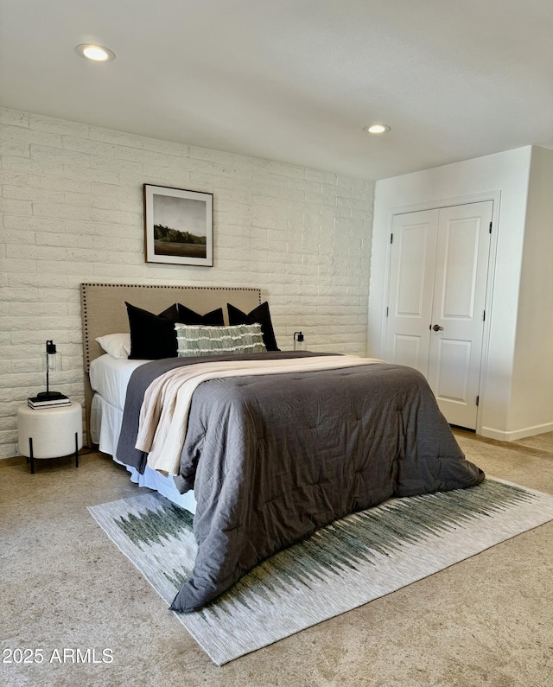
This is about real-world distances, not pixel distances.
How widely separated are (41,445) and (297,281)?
2.71m

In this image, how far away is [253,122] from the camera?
11.3ft

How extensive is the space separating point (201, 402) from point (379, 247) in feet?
11.6

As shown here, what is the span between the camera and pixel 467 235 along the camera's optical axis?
4.31m

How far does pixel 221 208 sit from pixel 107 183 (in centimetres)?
98

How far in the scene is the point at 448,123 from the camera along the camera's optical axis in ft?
11.1

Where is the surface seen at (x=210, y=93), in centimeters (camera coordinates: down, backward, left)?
(-151, -295, 40)

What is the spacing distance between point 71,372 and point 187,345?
3.25 ft

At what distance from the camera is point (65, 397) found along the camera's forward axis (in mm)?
3266

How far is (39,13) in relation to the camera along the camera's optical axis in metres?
2.13

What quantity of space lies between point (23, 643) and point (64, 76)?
2.77 meters

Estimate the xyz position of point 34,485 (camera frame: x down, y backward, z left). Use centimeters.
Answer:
(86, -295, 147)

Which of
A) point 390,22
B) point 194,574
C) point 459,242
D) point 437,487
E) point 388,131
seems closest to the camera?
point 194,574

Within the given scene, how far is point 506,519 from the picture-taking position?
255 centimetres

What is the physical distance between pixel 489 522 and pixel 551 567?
1.36 feet

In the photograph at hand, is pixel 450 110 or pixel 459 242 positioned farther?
pixel 459 242

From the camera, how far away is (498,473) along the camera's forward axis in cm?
327

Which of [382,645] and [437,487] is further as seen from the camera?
[437,487]

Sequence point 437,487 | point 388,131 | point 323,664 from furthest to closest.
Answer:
point 388,131 → point 437,487 → point 323,664

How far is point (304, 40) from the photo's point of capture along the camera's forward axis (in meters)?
2.32

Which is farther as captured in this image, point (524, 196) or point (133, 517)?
point (524, 196)

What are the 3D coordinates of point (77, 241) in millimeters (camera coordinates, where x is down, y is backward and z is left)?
(-747, -3578, 1459)

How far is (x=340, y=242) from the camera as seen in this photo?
505 cm
